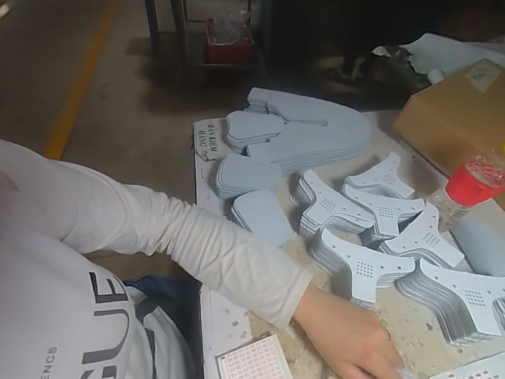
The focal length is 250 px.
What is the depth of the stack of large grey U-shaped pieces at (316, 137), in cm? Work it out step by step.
Edge pixels: (248, 107), (371, 131)
Physical size ≈ 26.2 cm
Apparent size = √((371 − 248)² + (131 − 107)²) = 125 px
Distance = focal length × physical size / apparent size = 250 × 26.2 / 125 = 52.4 cm
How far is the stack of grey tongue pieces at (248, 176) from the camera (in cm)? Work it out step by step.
Edge pixels: (215, 183), (280, 168)
Physical size ≈ 11.3 cm
Apparent size = √((280 − 215)² + (183 − 168)²) = 67 px
Distance = focal length × physical size / apparent size = 250 × 11.3 / 67 = 42.2 cm
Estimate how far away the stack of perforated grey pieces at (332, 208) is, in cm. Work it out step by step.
Edge pixels: (302, 174), (372, 226)
Physical size ≈ 14.2 cm
Apparent size = √((372 − 302)² + (226 − 174)²) = 87 px
Distance = focal length × physical size / apparent size = 250 × 14.2 / 87 = 40.8 cm
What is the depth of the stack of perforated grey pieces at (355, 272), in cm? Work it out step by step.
Edge pixels: (312, 238), (412, 272)
Physical size ≈ 14.3 cm
Apparent size = √((412 − 312)² + (272 − 238)²) = 106 px
Distance = focal length × physical size / apparent size = 250 × 14.3 / 106 = 33.7 cm
